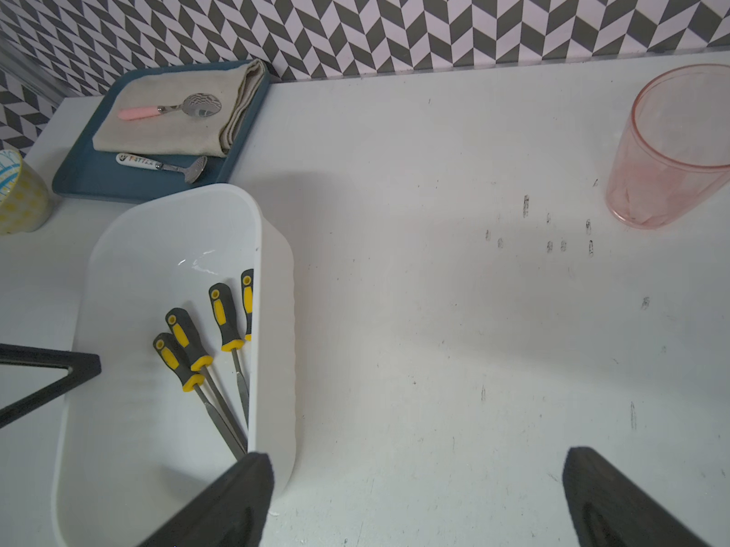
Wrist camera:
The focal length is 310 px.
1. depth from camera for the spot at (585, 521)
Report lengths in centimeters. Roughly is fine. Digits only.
7
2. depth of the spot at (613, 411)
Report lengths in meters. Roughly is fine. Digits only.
0.19
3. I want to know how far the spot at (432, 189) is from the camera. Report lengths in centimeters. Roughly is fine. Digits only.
30
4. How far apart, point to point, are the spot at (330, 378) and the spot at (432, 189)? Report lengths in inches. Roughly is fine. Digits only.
8
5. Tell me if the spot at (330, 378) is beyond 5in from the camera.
Yes.
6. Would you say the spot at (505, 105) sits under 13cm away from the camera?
No.
